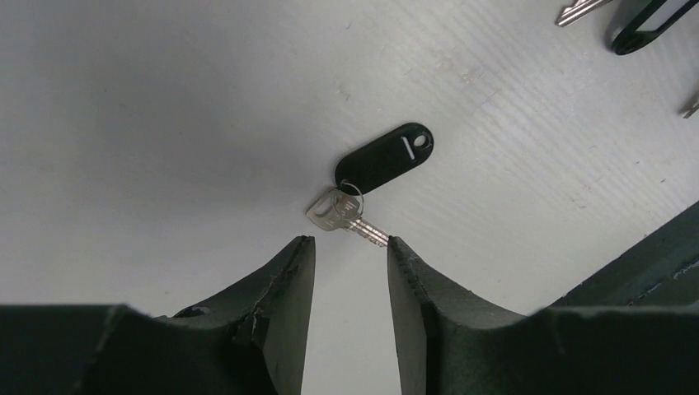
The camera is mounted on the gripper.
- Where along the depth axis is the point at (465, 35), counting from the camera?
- roughly 13.9 centimeters
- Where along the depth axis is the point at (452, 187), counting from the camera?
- roughly 18.2 centimeters
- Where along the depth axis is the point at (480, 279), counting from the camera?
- roughly 23.2 centimeters
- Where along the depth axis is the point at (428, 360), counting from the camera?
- roughly 6.7 centimeters
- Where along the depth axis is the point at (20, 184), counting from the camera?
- roughly 14.4 centimeters
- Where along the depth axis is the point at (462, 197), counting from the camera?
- roughly 18.8 centimeters
